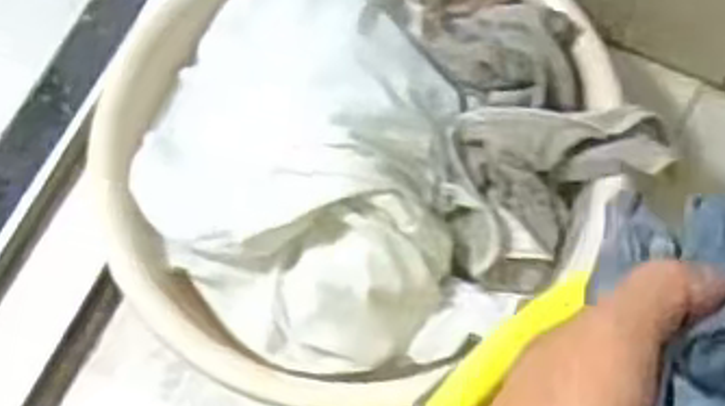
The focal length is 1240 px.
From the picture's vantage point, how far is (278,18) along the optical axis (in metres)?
0.753

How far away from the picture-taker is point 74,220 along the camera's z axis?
2.633ft

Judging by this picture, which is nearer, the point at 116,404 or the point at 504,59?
the point at 504,59

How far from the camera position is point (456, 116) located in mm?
732

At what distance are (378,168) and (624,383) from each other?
36.1 centimetres

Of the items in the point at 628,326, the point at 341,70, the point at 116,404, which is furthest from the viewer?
the point at 116,404

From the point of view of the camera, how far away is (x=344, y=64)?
0.726 metres

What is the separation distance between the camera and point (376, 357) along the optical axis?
0.747 metres

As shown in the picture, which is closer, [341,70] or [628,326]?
[628,326]

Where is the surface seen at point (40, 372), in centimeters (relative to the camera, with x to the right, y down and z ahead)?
(-20.4, 10.7, 79.0)

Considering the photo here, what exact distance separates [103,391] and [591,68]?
1.213 ft

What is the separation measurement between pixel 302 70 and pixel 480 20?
0.111 meters

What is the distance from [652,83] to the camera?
866 millimetres

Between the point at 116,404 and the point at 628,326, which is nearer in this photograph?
the point at 628,326

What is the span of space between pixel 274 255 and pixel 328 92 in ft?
0.334

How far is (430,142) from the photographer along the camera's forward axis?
2.420ft

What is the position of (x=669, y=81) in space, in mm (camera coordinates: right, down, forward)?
(214, -85, 862)

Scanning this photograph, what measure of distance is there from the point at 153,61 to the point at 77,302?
163mm

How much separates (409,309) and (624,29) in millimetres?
260

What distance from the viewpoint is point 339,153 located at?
0.698 meters

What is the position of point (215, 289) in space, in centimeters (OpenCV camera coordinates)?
(-9.0, 5.3, 76.1)

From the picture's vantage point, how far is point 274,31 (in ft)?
2.459

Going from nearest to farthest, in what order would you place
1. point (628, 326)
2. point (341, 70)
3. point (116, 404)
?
1. point (628, 326)
2. point (341, 70)
3. point (116, 404)
